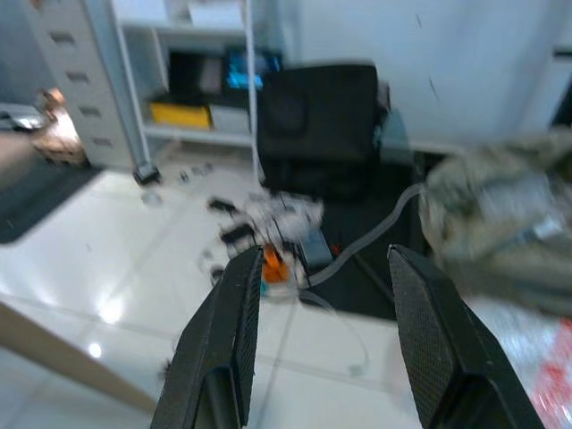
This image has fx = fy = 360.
depth of the surface at (182, 344): 7.5 cm
the surface at (462, 367) or the surface at (518, 292) in front: The surface at (462, 367)
greater camera distance (the surface at (325, 349), the surface at (211, 357)): The surface at (325, 349)
3D distance between the surface at (518, 292) and the surface at (437, 248): 17.9 cm
distance from camera to the surface at (468, 343): 7.0 cm
measured depth of the surface at (437, 248): 72.7 cm
